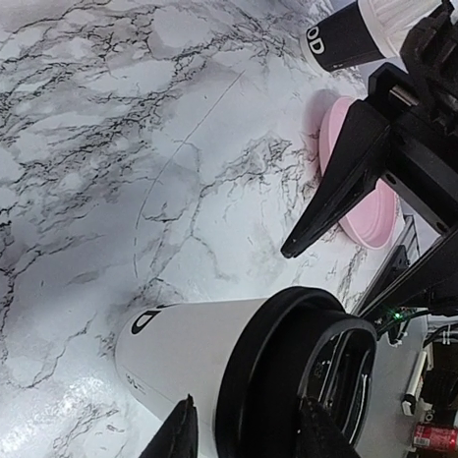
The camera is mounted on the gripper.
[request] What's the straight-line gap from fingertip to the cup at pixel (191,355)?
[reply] 3.9 centimetres
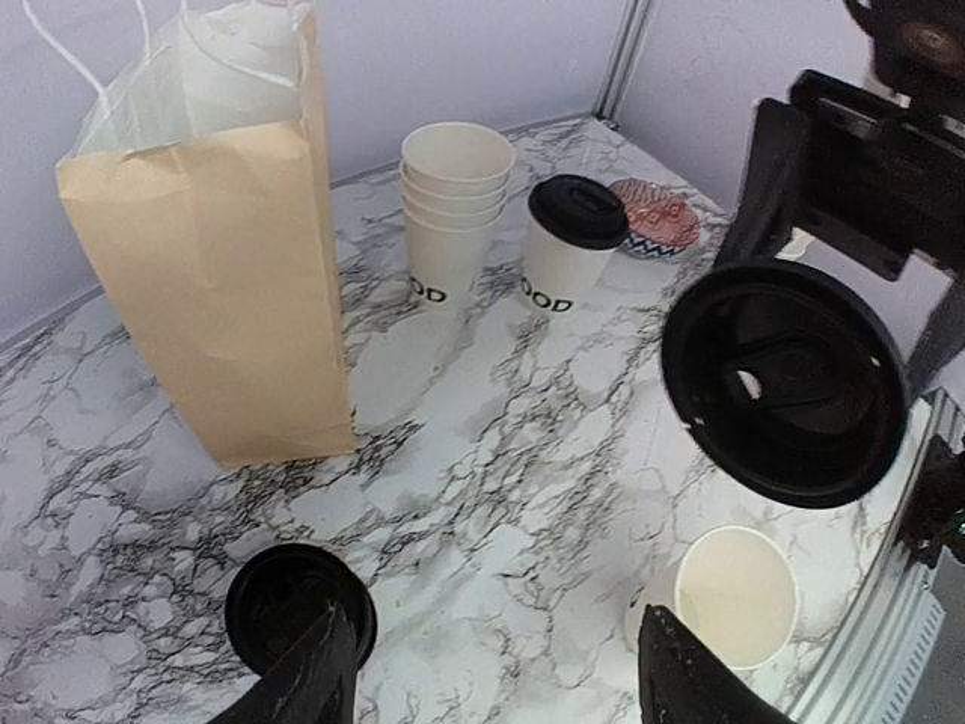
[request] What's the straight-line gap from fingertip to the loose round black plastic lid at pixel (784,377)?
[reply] 12.3 centimetres
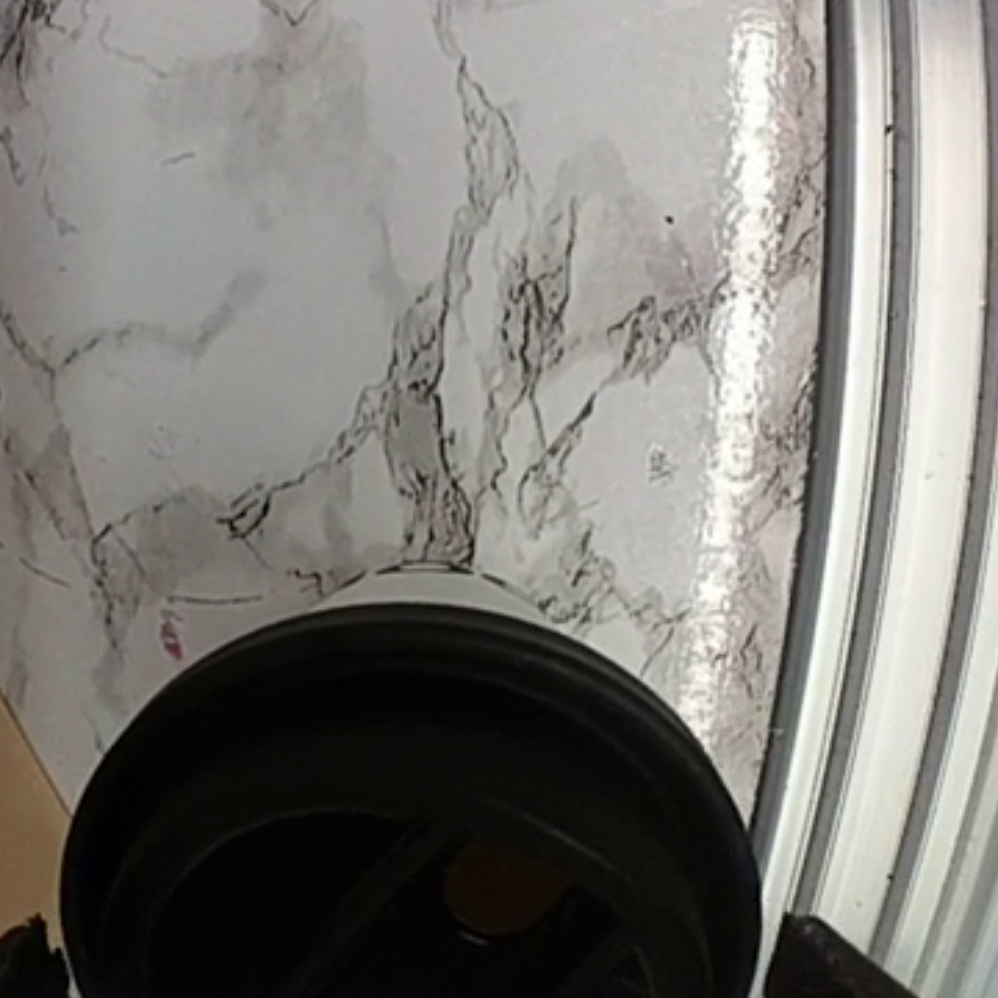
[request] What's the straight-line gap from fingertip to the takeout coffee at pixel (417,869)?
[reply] 1.7 centimetres
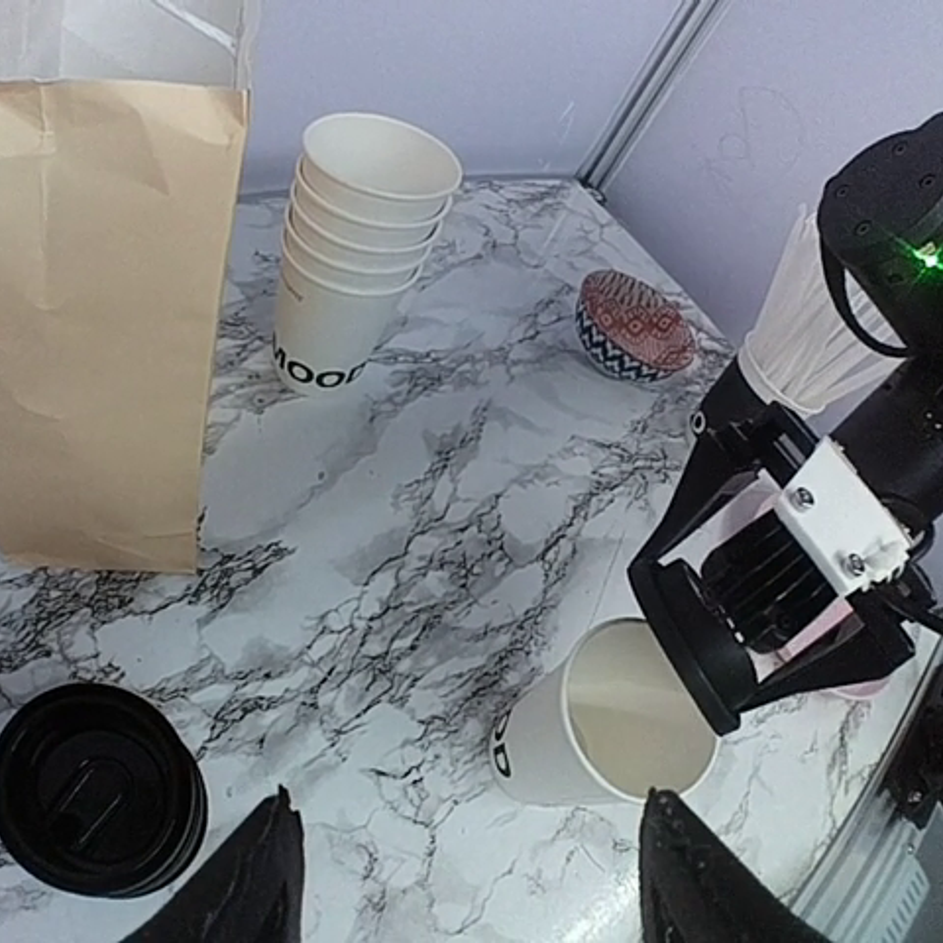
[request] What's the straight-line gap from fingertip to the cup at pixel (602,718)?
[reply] 24.8 centimetres
